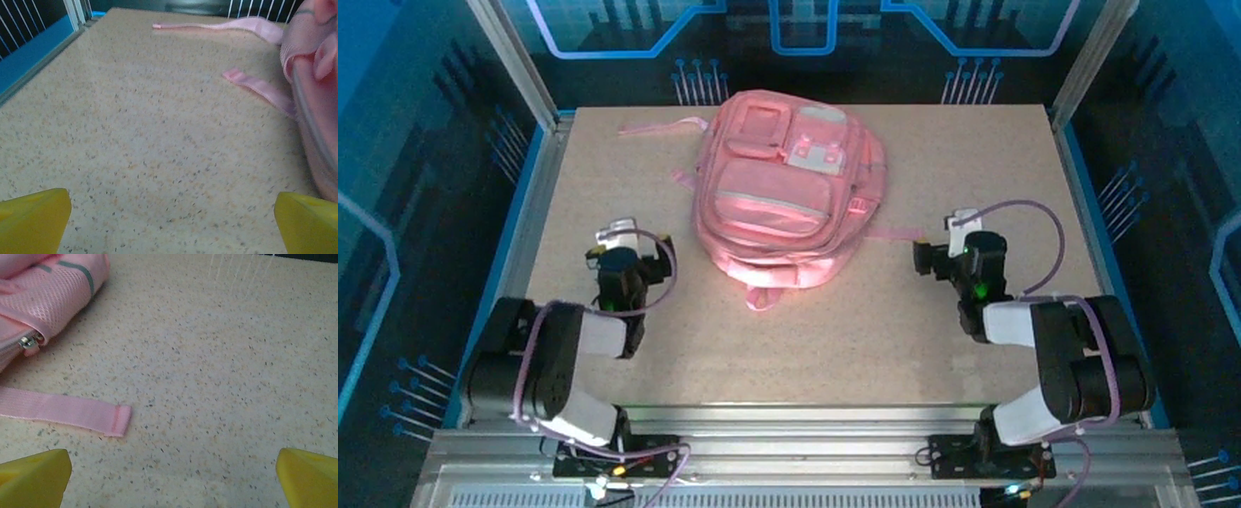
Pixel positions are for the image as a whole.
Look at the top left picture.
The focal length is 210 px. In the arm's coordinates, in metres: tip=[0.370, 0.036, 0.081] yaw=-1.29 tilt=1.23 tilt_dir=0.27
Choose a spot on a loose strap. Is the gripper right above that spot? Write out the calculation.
Loose strap: pixel (259, 90)
Where the gripper would land: (168, 243)
Offset right in the image ≈ 0.110 m
Offset up in the image ≈ 0.171 m
Image right, in the arm's axes = (cos(yaw), sin(yaw)) = (cos(-1.29), sin(-1.29)) = (0.277, -0.961)
Image up, in the arm's axes = (-sin(yaw), cos(yaw)) = (0.961, 0.277)
Move = offset right × image right + offset up × image up = 0.110 × (0.277, -0.961) + 0.171 × (0.961, 0.277) = (0.195, -0.058) m
Target = tip + move = (0.370, 0.036) + (0.195, -0.058) = (0.565, -0.022) m
Distance to move = √(0.195² + (-0.058)²) = 0.203 m
Lined up (within 0.02 m)? 0.203 ≥ 0.02, so no
